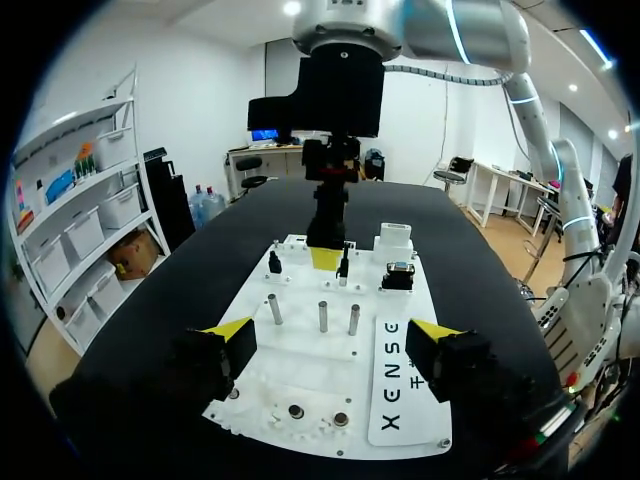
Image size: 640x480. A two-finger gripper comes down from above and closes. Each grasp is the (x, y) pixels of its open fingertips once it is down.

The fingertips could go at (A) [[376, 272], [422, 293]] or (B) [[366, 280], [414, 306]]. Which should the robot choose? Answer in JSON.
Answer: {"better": "A", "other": "slips"}

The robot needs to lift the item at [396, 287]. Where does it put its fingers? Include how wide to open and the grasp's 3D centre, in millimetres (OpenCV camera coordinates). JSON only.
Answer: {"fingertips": [[368, 281], [423, 285]], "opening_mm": 73, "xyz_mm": [85, 50, 256]}

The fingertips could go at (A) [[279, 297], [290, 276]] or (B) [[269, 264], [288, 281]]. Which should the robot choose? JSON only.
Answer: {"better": "B", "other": "misses"}

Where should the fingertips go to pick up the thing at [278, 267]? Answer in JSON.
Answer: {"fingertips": [[258, 272], [297, 272]]}

